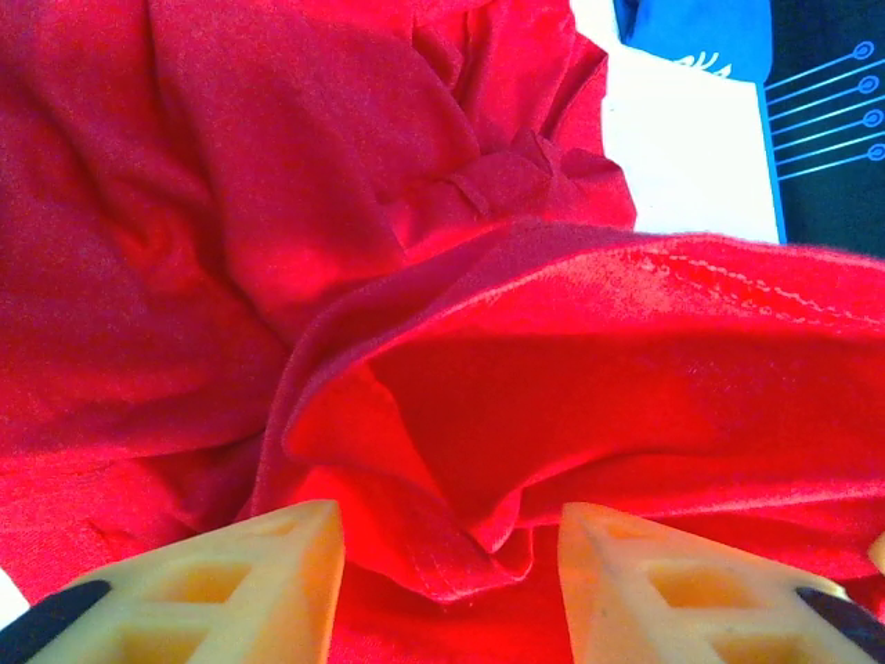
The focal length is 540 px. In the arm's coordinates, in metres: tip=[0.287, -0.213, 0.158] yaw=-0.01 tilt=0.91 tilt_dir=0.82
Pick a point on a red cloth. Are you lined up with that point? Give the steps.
Red cloth: at (311, 263)
Where the gripper would land if lowered vertically: (218, 470)
Gap right in the picture: about 0.022 m
Gap up in the picture: about 0.073 m
Picture right, in the arm's axes = (cos(yaw), sin(yaw)) = (cos(-0.01), sin(-0.01)) = (1.000, -0.010)
Picture up, in the arm's axes = (-sin(yaw), cos(yaw)) = (0.010, 1.000)
Move = gap right * picture right + gap up * picture up = 0.022 * (1.000, -0.010) + 0.073 * (0.010, 1.000) = (0.023, 0.073) m
Target = tip + move = (0.287, -0.213) + (0.023, 0.073) = (0.310, -0.140) m
Distance to move = sqrt(0.023^2 + 0.073^2) = 0.077 m
Lined up (within 0.02 m)? 0.077 >= 0.02, so no
